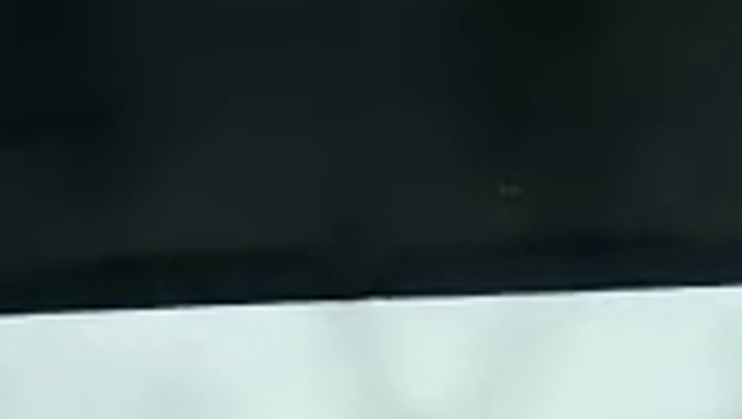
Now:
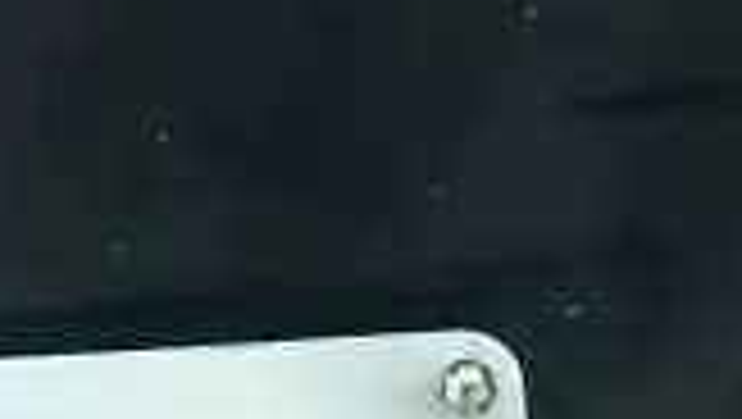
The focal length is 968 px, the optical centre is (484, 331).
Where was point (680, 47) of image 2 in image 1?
out of view
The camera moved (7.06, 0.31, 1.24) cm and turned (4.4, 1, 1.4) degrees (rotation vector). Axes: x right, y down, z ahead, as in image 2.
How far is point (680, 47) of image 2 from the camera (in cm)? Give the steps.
Same point in image 1: out of view, so can't triangulate
Depth ≈ 18.5 cm
